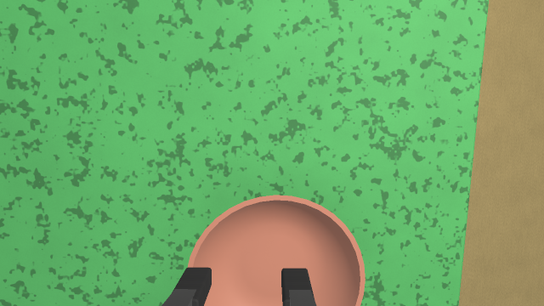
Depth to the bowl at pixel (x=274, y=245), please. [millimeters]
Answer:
About 223 millimeters from the camera.
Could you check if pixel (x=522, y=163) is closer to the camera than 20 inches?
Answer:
No.
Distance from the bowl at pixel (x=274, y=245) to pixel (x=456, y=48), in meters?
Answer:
It comes to 0.174 meters.
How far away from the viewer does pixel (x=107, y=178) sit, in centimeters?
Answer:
21.6 centimeters.
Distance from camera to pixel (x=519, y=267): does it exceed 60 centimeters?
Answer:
Yes.
